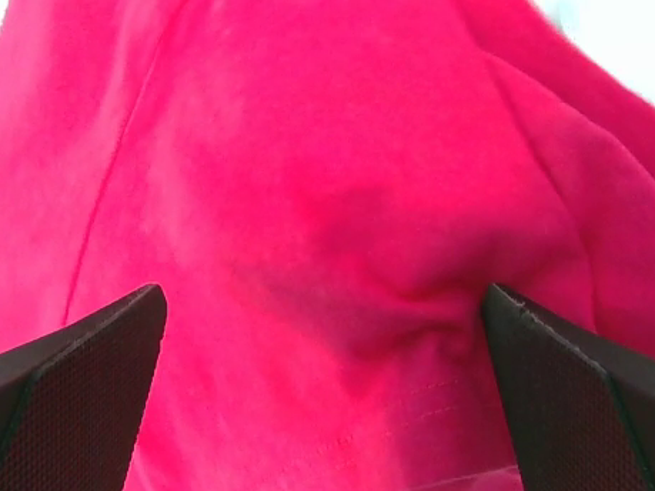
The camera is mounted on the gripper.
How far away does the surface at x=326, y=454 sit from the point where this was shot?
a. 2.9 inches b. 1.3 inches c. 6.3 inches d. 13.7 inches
c.
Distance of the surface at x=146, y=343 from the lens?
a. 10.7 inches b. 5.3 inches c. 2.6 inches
b.
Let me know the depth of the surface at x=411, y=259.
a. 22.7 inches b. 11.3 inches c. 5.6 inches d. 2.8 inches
c.
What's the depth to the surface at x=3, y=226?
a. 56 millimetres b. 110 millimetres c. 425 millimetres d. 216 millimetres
d.
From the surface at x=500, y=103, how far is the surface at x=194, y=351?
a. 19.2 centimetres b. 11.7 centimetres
b.
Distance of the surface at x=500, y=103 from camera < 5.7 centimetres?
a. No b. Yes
a.
